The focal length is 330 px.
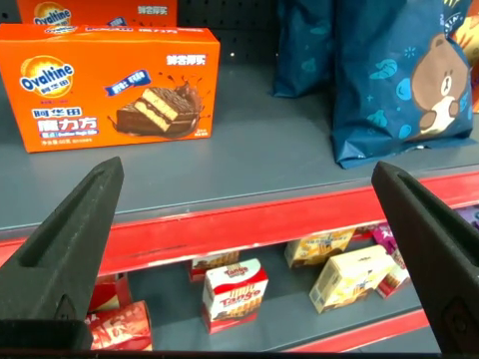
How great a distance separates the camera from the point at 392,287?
67.7 cm

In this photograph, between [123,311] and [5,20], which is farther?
[123,311]

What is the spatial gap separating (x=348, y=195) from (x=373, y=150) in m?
0.06

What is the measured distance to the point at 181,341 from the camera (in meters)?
0.58

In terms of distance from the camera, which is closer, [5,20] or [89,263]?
[89,263]

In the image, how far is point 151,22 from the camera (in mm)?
404

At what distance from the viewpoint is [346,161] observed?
13.43 inches

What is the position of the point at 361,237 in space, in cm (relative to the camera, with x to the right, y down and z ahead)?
(28.3, 13.6, 76.9)

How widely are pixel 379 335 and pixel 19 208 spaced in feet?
2.32

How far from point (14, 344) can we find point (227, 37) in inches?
19.84

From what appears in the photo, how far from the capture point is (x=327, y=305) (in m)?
0.64

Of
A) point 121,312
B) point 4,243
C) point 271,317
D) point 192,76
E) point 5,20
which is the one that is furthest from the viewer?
point 271,317

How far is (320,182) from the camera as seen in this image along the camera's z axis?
1.033ft

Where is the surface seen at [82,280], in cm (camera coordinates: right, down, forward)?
(-4.3, 2.7, 8.7)

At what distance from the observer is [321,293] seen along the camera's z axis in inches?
25.05

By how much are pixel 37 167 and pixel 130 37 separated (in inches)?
5.52

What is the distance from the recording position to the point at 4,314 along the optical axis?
0.206 feet
